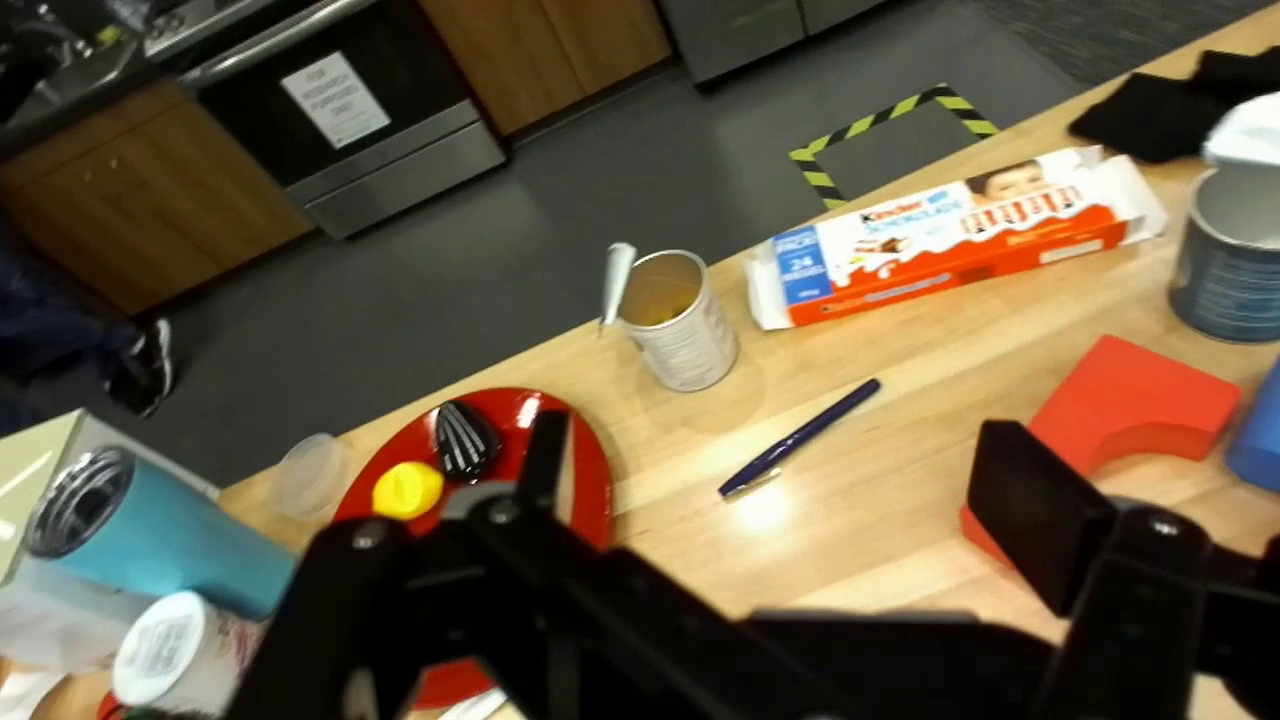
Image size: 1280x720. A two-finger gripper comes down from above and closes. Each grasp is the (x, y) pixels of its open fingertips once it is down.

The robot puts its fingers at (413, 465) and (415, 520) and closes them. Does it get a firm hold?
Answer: Yes

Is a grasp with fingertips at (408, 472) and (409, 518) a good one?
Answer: Yes

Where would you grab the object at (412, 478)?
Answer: [[412, 459], [416, 528]]

